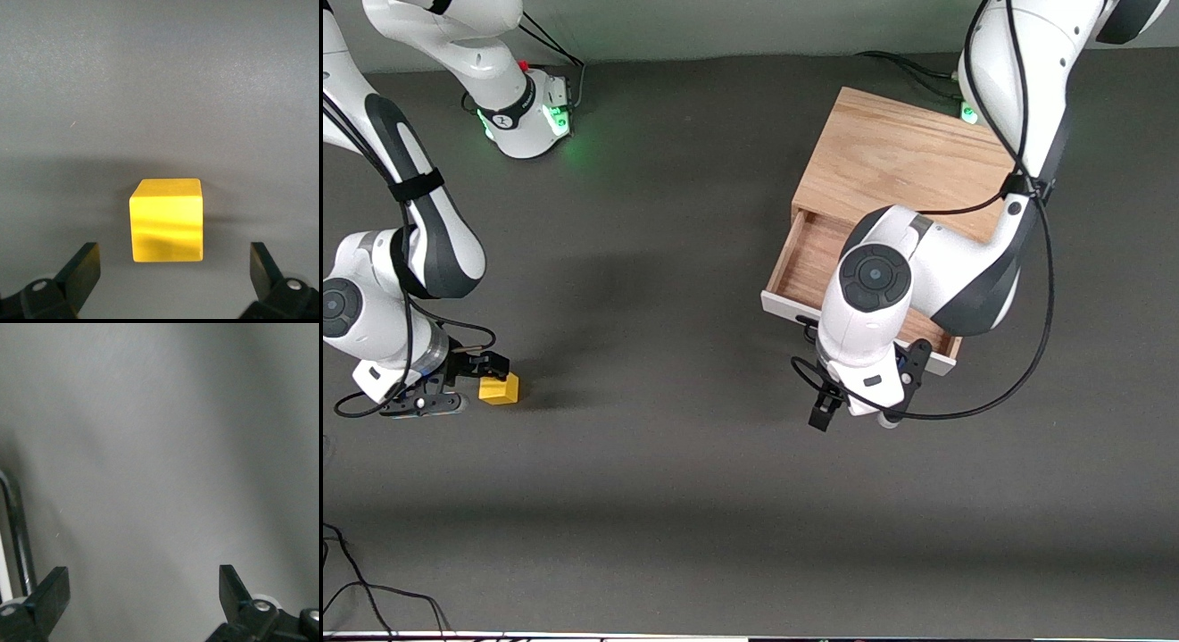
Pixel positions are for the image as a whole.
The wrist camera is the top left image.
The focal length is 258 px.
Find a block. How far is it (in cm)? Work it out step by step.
Location: (167, 220)
Endpoints: (130, 221), (203, 219)
Apparent size = sqrt((203 - 130)^2 + (221 - 219)^2) = 73 px
Physical size: about 4.9 cm
Depth = focal length * physical size / apparent size = 258 * 4.9 / 73 = 17.3 cm
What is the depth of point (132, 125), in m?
0.214
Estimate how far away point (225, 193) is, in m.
0.225
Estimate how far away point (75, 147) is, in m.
0.216
